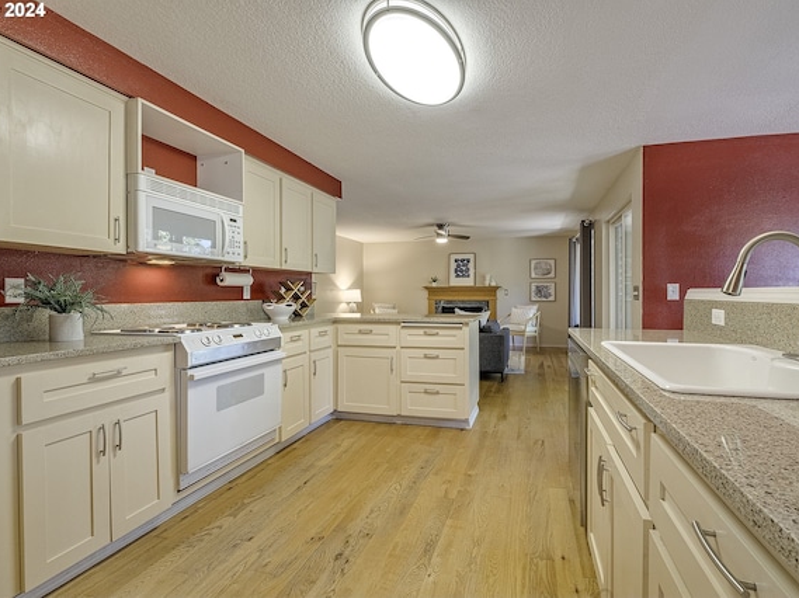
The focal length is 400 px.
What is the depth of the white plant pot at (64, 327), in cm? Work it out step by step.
Edge pixels: (48, 327), (83, 327)
Physical size ≈ 15.2 cm
Size in pixels = 83 − 48 = 35 px
Depth = focal length × physical size / size in pixels = 400 × 15.2 / 35 = 173.7 cm
